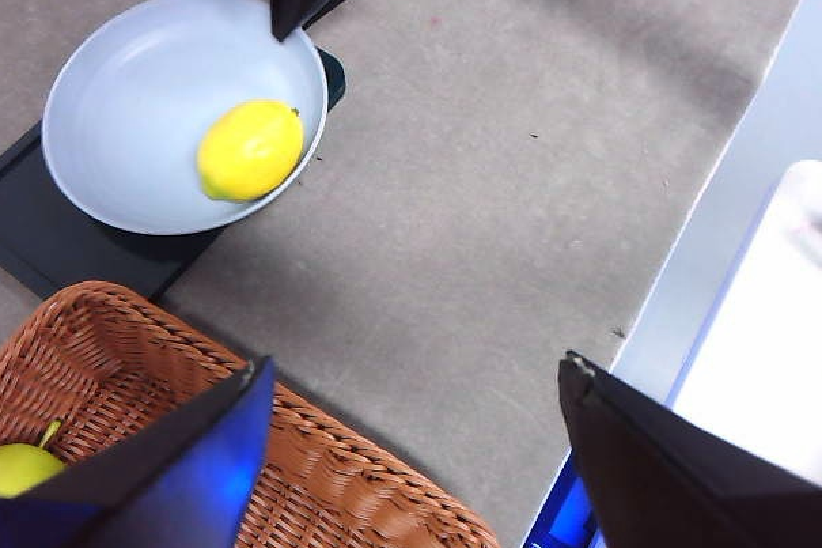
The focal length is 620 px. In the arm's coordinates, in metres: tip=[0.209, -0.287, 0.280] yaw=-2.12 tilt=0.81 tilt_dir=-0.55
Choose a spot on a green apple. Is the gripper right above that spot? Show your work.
Green apple: pixel (7, 467)
Where the gripper would land: (419, 489)
Error right in the image: about -0.206 m
Error up in the image: about 0.004 m
Image right, in the arm's axes = (cos(yaw), sin(yaw)) = (cos(-2.12), sin(-2.12)) = (-0.522, -0.853)
Image up, in the arm's axes = (-sin(yaw), cos(yaw)) = (0.853, -0.522)
Move = error right * image right + error up * image up = -0.206 * (-0.522, -0.853) + 0.004 * (0.853, -0.522) = (0.111, 0.174) m
New position = tip + move = (0.209, -0.287) + (0.111, 0.174) = (0.320, -0.113) m
Distance to move = sqrt(0.111^2 + 0.174^2) = 0.206 m
Lined up (within 0.02 m)? 0.206 >= 0.02, so no
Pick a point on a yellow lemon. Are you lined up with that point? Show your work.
Yellow lemon: pixel (250, 148)
Where the gripper would land: (419, 489)
Error right in the image: about -0.110 m
Error up in the image: about 0.205 m
Image right, in the arm's axes = (cos(yaw), sin(yaw)) = (cos(-2.12), sin(-2.12)) = (-0.522, -0.853)
Image up, in the arm's axes = (-sin(yaw), cos(yaw)) = (0.853, -0.522)
Move = error right * image right + error up * image up = -0.110 * (-0.522, -0.853) + 0.205 * (0.853, -0.522) = (0.232, -0.013) m
New position = tip + move = (0.209, -0.287) + (0.232, -0.013) = (0.441, -0.300) m
Distance to move = sqrt(0.232^2 + (-0.013)^2) = 0.232 m
Lined up (within 0.02 m)? 0.232 >= 0.02, so no
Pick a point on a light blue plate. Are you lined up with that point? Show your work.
Light blue plate: pixel (122, 86)
Where the gripper would land: (419, 489)
Error right in the image: about -0.228 m
Error up in the image: about 0.291 m
Image right, in the arm's axes = (cos(yaw), sin(yaw)) = (cos(-2.12), sin(-2.12)) = (-0.522, -0.853)
Image up, in the arm's axes = (-sin(yaw), cos(yaw)) = (0.853, -0.522)
Move = error right * image right + error up * image up = -0.228 * (-0.522, -0.853) + 0.291 * (0.853, -0.522) = (0.367, 0.043) m
New position = tip + move = (0.209, -0.287) + (0.367, 0.043) = (0.576, -0.244) m
Distance to move = sqrt(0.367^2 + 0.043^2) = 0.370 m
Lined up (within 0.02 m)? 0.370 >= 0.02, so no
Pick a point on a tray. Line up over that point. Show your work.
Tray: pixel (30, 230)
Where the gripper would land: (419, 489)
Error right in the image: about -0.271 m
Error up in the image: about 0.169 m
Image right, in the arm's axes = (cos(yaw), sin(yaw)) = (cos(-2.12), sin(-2.12)) = (-0.522, -0.853)
Image up, in the arm's axes = (-sin(yaw), cos(yaw)) = (0.853, -0.522)
Move = error right * image right + error up * image up = -0.271 * (-0.522, -0.853) + 0.169 * (0.853, -0.522) = (0.286, 0.143) m
New position = tip + move = (0.209, -0.287) + (0.286, 0.143) = (0.495, -0.144) m
Distance to move = sqrt(0.286^2 + 0.143^2) = 0.320 m
Lined up before the move (within 0.02 m)? 0.320 >= 0.02, so no
